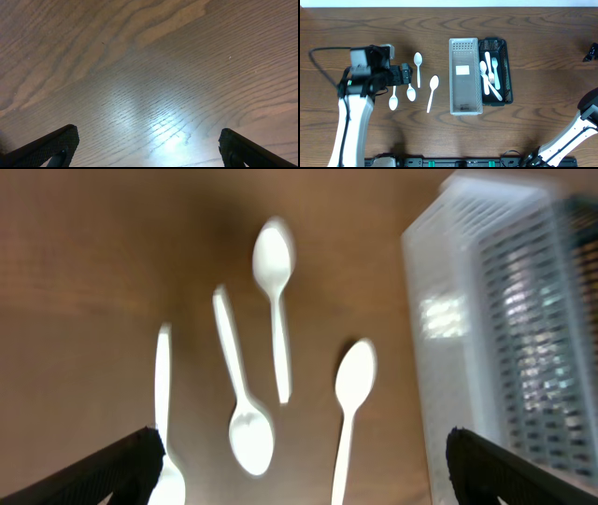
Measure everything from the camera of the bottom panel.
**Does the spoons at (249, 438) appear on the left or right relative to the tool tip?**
Pretty sure it's left.

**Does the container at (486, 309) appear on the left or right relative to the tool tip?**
Pretty sure it's right.

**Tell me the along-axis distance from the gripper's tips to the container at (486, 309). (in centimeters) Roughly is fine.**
27 cm ahead.

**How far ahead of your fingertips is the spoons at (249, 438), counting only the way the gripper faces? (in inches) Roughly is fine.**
Around 5 in to go.

